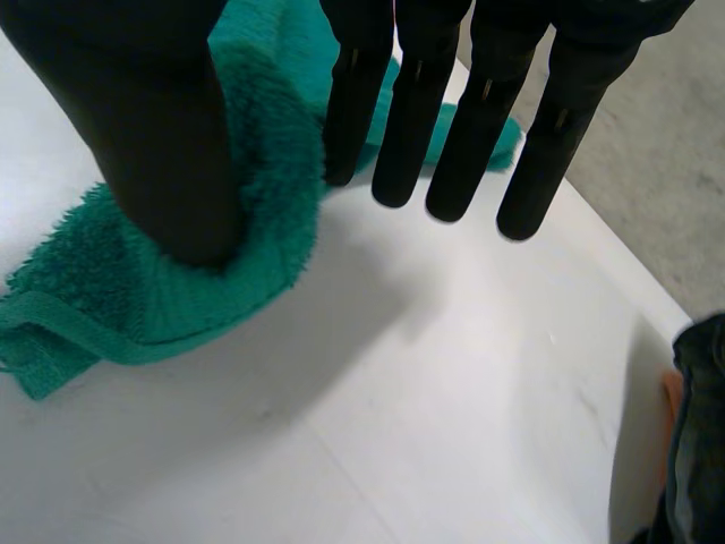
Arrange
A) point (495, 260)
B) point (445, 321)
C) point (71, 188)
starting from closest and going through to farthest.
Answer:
point (71, 188), point (445, 321), point (495, 260)

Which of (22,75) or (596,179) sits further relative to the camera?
(596,179)

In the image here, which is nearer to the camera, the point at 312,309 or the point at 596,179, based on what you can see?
the point at 312,309

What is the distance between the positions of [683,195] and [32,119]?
2.032 feet

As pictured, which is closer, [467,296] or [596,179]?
[467,296]

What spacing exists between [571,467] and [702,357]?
0.420 ft

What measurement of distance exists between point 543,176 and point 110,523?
0.14 m

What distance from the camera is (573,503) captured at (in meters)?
0.19

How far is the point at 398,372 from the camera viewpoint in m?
0.17

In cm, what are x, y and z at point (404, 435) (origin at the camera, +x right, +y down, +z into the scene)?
(1.6, 5.9, 15.7)

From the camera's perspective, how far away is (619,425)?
25.6 centimetres

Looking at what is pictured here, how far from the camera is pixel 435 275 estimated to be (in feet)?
0.74

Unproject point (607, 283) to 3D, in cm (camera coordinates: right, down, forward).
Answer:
(23.1, 1.4, 41.2)

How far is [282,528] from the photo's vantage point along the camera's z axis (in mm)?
118

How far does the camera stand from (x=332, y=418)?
14.3cm

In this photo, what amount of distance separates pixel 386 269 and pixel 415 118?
0.271ft

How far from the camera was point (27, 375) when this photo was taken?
9.8cm

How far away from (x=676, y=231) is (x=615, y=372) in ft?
1.13

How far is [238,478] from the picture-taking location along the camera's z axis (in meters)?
0.12

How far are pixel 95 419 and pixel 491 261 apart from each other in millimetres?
228

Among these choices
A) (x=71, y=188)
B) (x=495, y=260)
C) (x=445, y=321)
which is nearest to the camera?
(x=71, y=188)

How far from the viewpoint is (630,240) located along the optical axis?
577 mm

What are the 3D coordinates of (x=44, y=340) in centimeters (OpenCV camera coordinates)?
(-7.0, 1.6, 9.8)
